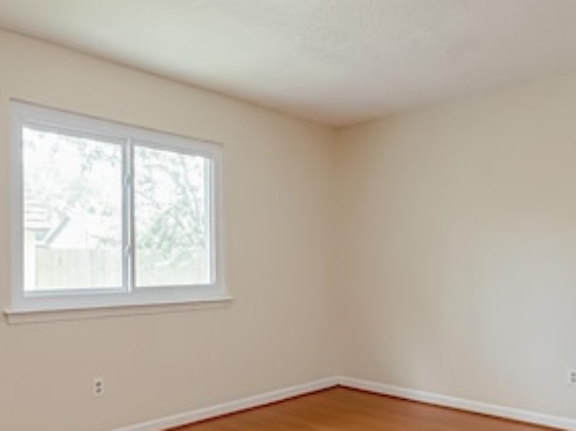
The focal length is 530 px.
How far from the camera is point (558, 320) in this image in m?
3.77

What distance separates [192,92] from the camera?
4.21m

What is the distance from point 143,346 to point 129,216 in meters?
0.92

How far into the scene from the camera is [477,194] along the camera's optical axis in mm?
4323

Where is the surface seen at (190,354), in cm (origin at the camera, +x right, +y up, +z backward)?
(-74, -107, -397)

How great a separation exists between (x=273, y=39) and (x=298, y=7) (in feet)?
1.46

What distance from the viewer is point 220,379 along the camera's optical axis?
4163 mm

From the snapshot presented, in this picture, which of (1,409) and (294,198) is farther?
(294,198)

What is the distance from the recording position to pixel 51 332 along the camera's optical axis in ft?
10.7

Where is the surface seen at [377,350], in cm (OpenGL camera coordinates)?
(84, -129, -491)

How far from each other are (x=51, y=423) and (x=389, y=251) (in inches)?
122

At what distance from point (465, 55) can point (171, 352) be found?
2898 millimetres

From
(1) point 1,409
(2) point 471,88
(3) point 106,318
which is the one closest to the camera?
(1) point 1,409

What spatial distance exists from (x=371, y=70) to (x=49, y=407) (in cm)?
308

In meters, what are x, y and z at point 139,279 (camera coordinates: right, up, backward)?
(-1.06, -0.47, -3.79)

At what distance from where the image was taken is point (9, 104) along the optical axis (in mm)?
3222

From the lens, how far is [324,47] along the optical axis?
349 cm

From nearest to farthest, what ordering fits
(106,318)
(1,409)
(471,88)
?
(1,409) < (106,318) < (471,88)

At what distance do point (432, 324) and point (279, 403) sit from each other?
150 cm

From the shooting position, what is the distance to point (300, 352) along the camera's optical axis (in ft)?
16.0

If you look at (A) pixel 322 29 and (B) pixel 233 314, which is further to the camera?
(B) pixel 233 314

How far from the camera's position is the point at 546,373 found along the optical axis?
3.79m

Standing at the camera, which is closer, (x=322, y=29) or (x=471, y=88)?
(x=322, y=29)
